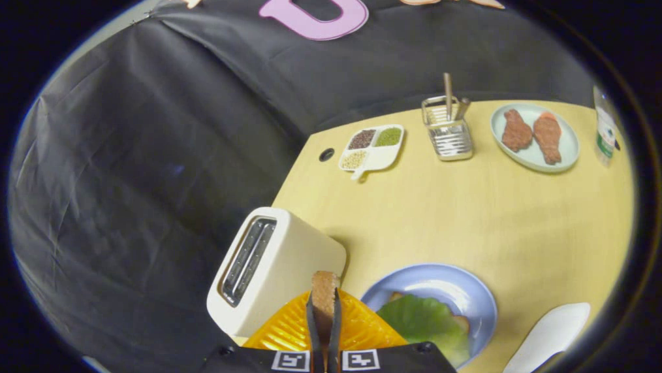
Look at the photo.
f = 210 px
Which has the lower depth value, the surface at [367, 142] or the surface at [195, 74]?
The surface at [367, 142]
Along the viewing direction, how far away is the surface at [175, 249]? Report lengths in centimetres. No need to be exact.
55cm
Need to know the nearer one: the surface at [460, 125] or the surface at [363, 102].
The surface at [460, 125]
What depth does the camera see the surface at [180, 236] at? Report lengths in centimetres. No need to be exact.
58cm
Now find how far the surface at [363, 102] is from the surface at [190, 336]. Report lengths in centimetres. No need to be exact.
118cm
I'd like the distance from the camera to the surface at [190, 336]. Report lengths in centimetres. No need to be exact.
47cm
